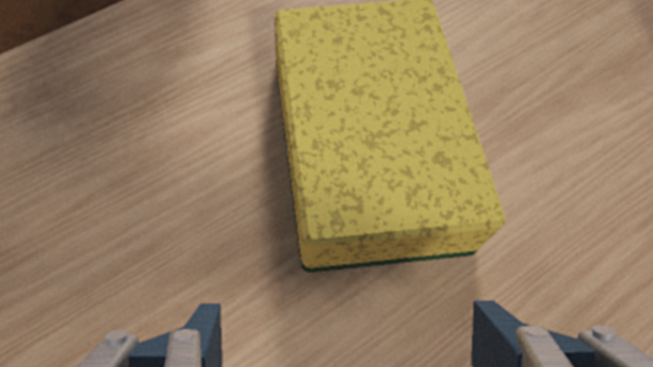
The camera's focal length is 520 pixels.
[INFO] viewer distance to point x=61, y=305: 20 centimetres.
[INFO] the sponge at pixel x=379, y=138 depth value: 20 centimetres.
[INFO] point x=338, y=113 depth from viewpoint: 20 centimetres.
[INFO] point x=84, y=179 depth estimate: 22 centimetres.
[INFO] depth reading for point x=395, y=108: 21 centimetres.
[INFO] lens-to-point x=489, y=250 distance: 22 centimetres.
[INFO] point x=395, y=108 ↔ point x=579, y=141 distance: 10 centimetres.
